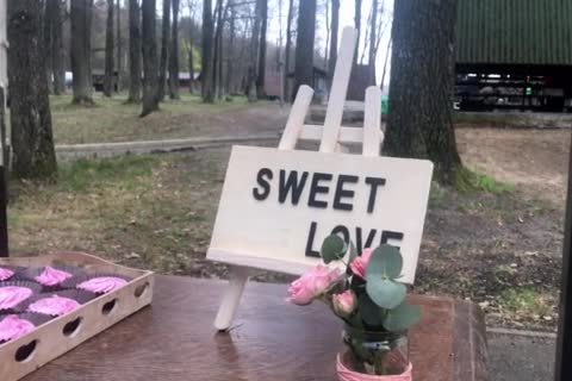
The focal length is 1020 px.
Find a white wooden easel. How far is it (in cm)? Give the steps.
Pixel: (327, 144)
Opposite edges: (217, 328), (355, 30)
Size in the image = sqrt((355 - 217)^2 + (328 - 30)^2) = 328 px
Real size ≈ 39.8 cm
Distance = focal length * real size / size in the image = 1020 * 39.8 / 328 = 123.8 cm
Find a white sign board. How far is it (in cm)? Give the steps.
Pixel: (317, 206)
Opposite edges: (217, 213), (427, 199)
Size in the image = sqrt((427 - 217)^2 + (213 - 199)^2) = 210 px
Real size ≈ 24.8 cm
Distance = focal length * real size / size in the image = 1020 * 24.8 / 210 = 120.5 cm
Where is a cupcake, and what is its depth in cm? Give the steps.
Pixel: (58, 301)
Opposite edges: (28, 307), (94, 295)
Size in the image = sqrt((94 - 28)^2 + (307 - 295)^2) = 67 px
Real size ≈ 8.0 cm
Distance = focal length * real size / size in the image = 1020 * 8.0 / 67 = 121.8 cm
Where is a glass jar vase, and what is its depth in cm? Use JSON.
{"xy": [374, 362], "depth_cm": 97.8}
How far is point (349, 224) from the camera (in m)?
1.186
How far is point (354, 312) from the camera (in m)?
0.964
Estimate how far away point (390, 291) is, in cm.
93.6
